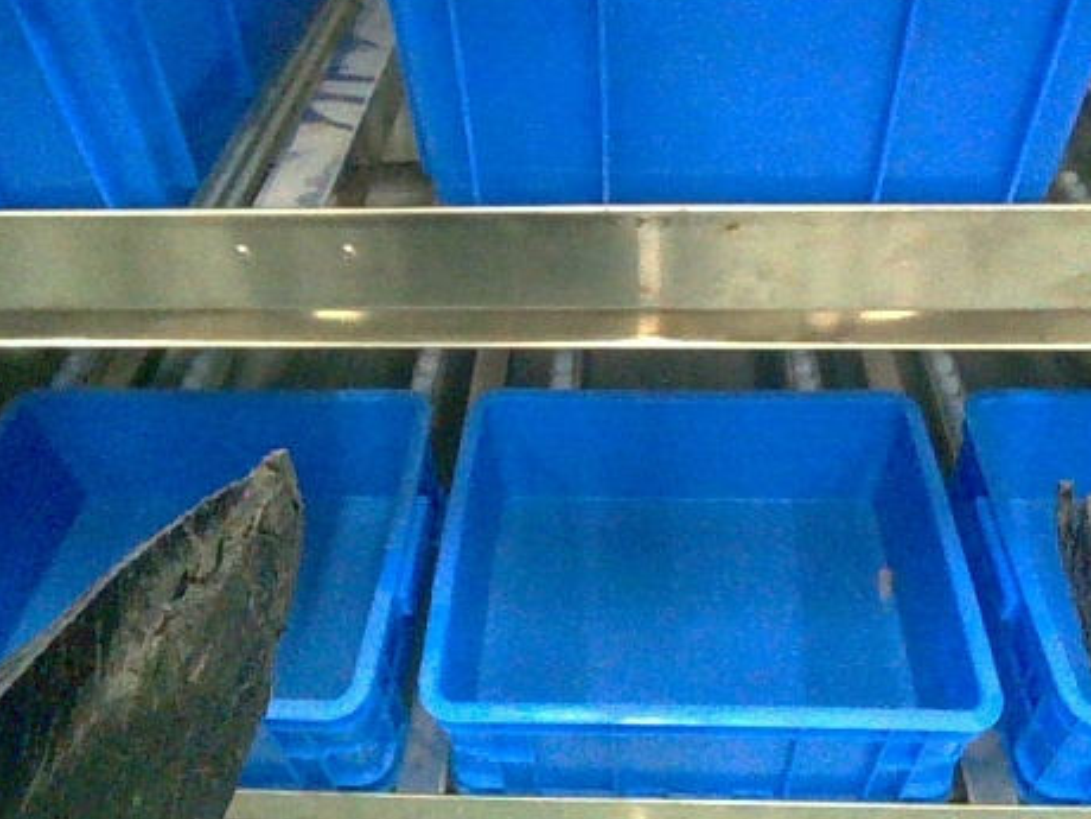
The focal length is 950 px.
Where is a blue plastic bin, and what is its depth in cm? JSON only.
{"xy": [705, 594], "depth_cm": 86.1}
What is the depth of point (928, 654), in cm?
78.9
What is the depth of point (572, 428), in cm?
87.7
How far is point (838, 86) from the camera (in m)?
0.439
